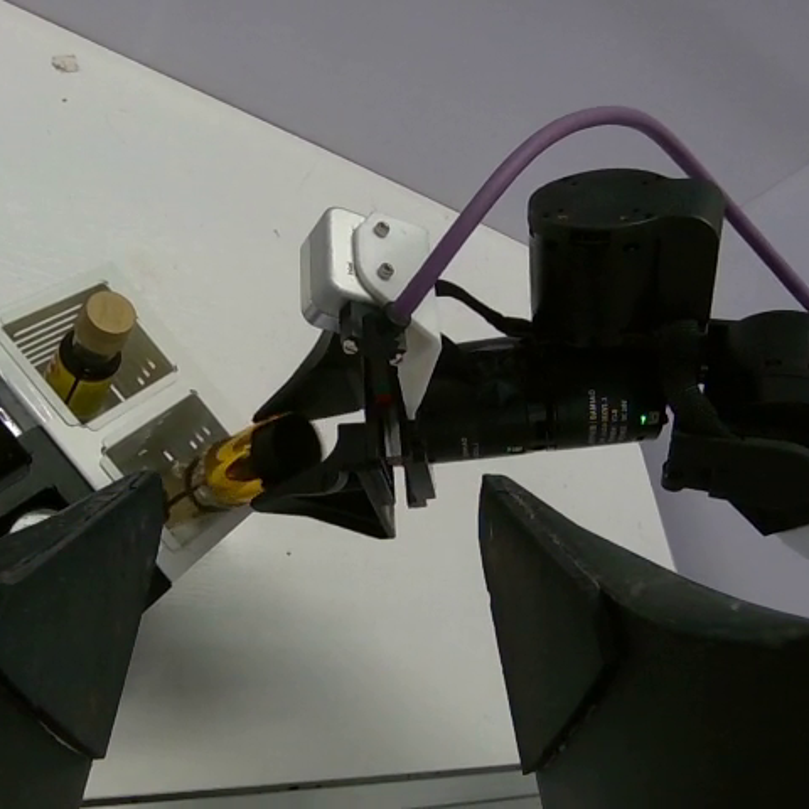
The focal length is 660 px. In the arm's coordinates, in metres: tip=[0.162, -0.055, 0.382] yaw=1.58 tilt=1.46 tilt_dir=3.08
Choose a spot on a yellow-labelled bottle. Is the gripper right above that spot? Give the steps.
Yellow-labelled bottle: pixel (86, 363)
Going straight down, the gripper lands at: (2, 694)
Gap right in the image ≈ -0.022 m (as if seen from straight overhead; perspective puts the point's pixel right of the landing spot)
Gap up in the image ≈ 0.161 m
Image right, in the arm's axes = (cos(yaw), sin(yaw)) = (cos(1.58), sin(1.58)) = (-0.009, 1.000)
Image up, in the arm's axes = (-sin(yaw), cos(yaw)) = (-1.000, -0.009)
Move = gap right × image right + gap up × image up = -0.022 × (-0.009, 1.000) + 0.161 × (-1.000, -0.009) = (-0.161, -0.023) m
Goal = tip + move = (0.162, -0.055) + (-0.161, -0.023) = (0.001, -0.078) m
Distance to move = √((-0.161)² + (-0.023)²) = 0.163 m
Lined up (within 0.02 m)? 0.163 ≥ 0.02, so no
